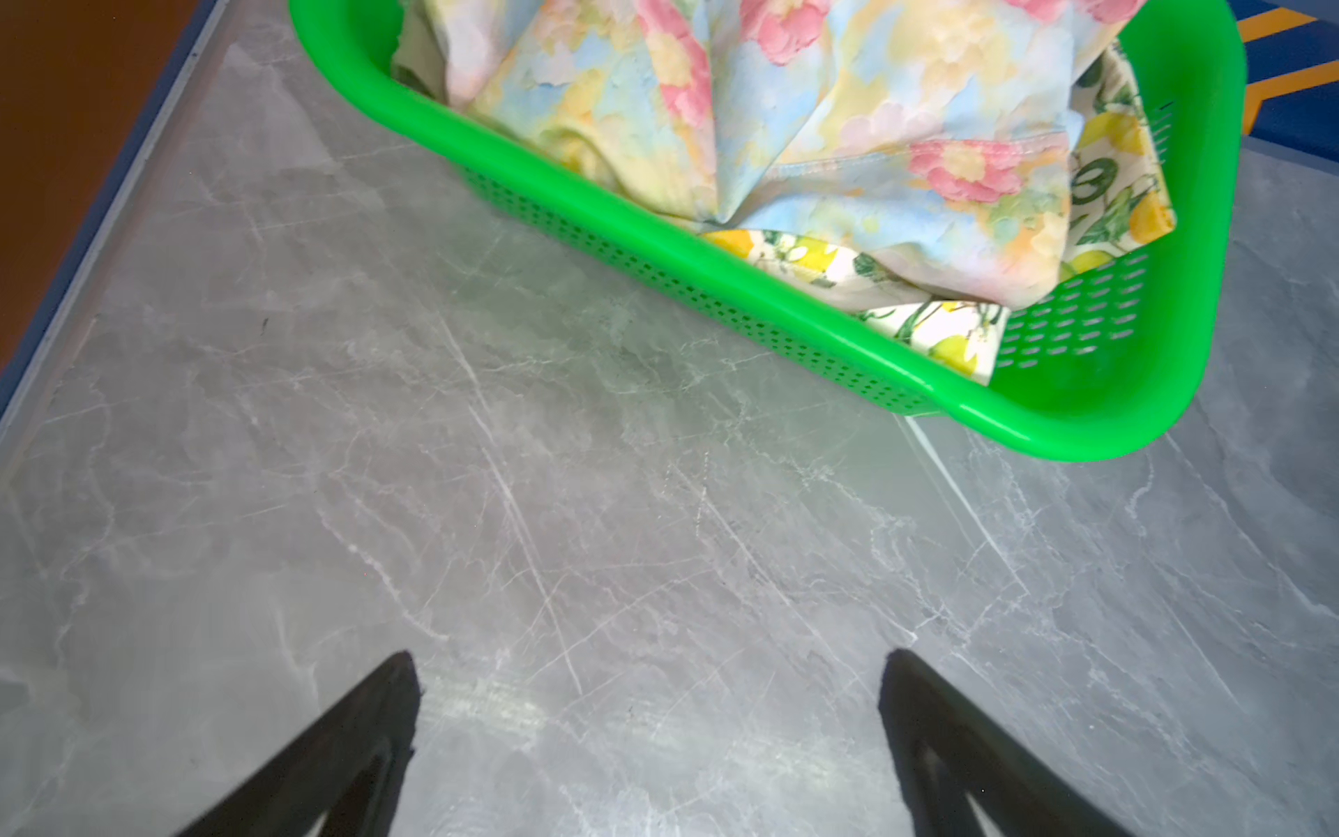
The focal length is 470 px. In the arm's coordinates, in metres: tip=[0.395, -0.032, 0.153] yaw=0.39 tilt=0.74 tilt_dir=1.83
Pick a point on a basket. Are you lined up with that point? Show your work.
Basket: pixel (1104, 356)
Going straight down, the gripper lands at: (616, 602)
Offset right in the picture ≈ 0.199 m
Offset up in the picture ≈ 0.094 m
Picture right, in the arm's axes = (cos(yaw), sin(yaw)) = (cos(0.39), sin(0.39)) = (0.925, 0.380)
Picture up, in the arm's axes = (-sin(yaw), cos(yaw)) = (-0.380, 0.925)
Move = offset right · picture right + offset up · picture up = 0.199 · (0.925, 0.380) + 0.094 · (-0.380, 0.925) = (0.148, 0.163) m
Goal = tip + move = (0.395, -0.032) + (0.148, 0.163) = (0.543, 0.131) m
Distance to move = √(0.148² + 0.163²) = 0.220 m
Lined up (within 0.02 m)? 0.220 ≥ 0.02, so no
